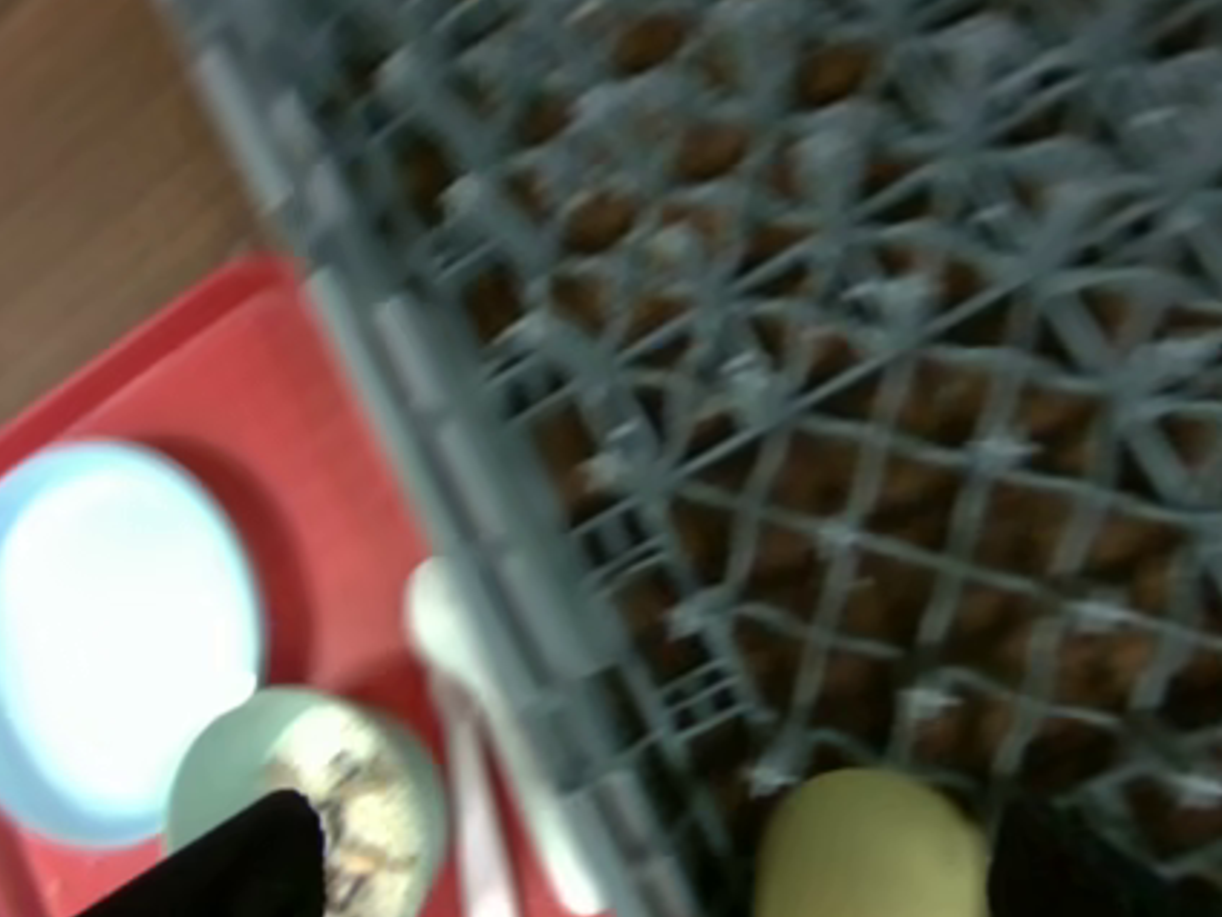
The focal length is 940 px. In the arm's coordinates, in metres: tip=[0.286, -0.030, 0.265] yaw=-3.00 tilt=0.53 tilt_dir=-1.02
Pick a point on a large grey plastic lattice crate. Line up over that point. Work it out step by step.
Large grey plastic lattice crate: at (961, 341)
Going straight down, the gripper lands at: (819, 628)
Gap right in the image: about 0.054 m
Gap up in the image: about 0.107 m
Image right, in the arm's axes = (cos(yaw), sin(yaw)) = (cos(-3.00), sin(-3.00)) = (-0.990, -0.141)
Image up, in the arm's axes = (-sin(yaw), cos(yaw)) = (0.141, -0.990)
Move = gap right * image right + gap up * image up = 0.054 * (-0.990, -0.141) + 0.107 * (0.141, -0.990) = (-0.038, -0.114) m
Target = tip + move = (0.286, -0.030) + (-0.038, -0.114) = (0.248, -0.144) m
Length of the move = sqrt((-0.038)^2 + (-0.114)^2) = 0.120 m
Already lined up (within 0.02 m)? 0.120 >= 0.02, so no
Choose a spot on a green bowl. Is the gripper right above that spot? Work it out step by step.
Green bowl: at (217, 788)
Going straight down, the gripper lands at: (819, 628)
Gap right in the image: about -0.254 m
Gap up in the image: about -0.073 m
Image right, in the arm's axes = (cos(yaw), sin(yaw)) = (cos(-3.00), sin(-3.00)) = (-0.990, -0.141)
Image up, in the arm's axes = (-sin(yaw), cos(yaw)) = (0.141, -0.990)
Move = gap right * image right + gap up * image up = -0.254 * (-0.990, -0.141) + (-0.073) * (0.141, -0.990) = (0.241, 0.108) m
Target = tip + move = (0.286, -0.030) + (0.241, 0.108) = (0.527, 0.078) m
Length of the move = sqrt(0.241^2 + 0.108^2) = 0.264 m
Lined up (within 0.02 m)? 0.264 >= 0.02, so no
